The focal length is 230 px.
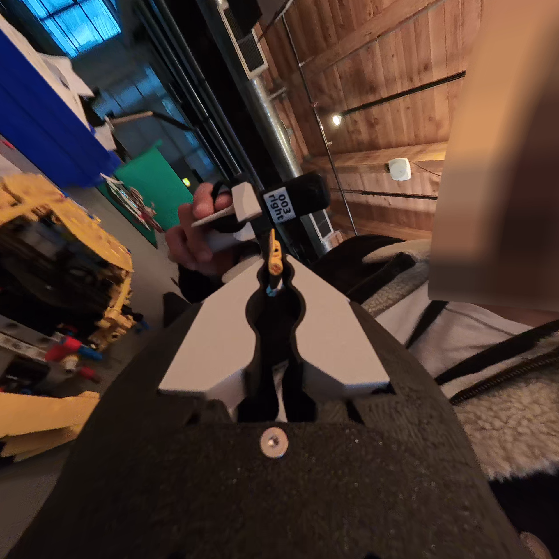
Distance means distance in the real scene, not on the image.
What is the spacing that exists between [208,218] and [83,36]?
7.426 m

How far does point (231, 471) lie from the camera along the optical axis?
0.149ft

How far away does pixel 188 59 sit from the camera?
4.463m

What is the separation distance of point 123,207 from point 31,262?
0.782 m

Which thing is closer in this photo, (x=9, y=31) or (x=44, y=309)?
(x=44, y=309)

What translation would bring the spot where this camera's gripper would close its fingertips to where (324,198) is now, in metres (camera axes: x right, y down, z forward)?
(0.053, -0.080, 0.123)

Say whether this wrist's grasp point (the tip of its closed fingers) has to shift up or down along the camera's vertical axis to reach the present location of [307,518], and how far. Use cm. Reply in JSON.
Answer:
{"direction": "down", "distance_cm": 5.5}

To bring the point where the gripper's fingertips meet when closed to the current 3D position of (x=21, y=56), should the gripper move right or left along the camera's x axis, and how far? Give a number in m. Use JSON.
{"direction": "left", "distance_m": 0.357}

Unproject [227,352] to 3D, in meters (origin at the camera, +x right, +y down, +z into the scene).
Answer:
(-0.017, 0.023, 0.074)

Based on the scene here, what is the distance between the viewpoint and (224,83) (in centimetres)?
452.6

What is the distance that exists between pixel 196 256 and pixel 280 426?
0.699 ft

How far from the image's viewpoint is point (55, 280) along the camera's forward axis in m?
0.145

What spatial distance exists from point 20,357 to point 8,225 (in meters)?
0.107

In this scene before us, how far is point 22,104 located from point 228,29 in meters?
3.527

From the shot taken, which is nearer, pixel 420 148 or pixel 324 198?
pixel 324 198

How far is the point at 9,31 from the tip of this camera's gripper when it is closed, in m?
0.621

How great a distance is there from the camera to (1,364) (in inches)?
4.01

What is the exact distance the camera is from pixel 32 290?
0.127 metres

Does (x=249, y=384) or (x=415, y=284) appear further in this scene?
(x=415, y=284)

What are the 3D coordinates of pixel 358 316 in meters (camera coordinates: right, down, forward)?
(0.030, 0.014, 0.088)

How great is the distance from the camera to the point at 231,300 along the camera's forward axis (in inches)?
3.78

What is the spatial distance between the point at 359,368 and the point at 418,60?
3.268 m

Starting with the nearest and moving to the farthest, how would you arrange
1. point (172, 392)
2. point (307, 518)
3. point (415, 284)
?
point (307, 518), point (172, 392), point (415, 284)

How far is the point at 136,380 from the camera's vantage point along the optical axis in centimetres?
6.6

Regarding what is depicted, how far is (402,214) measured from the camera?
11.826 ft

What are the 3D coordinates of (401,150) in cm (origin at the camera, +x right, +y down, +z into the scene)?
(148.1, -157.7, 285.8)

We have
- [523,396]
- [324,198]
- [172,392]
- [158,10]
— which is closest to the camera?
[172,392]
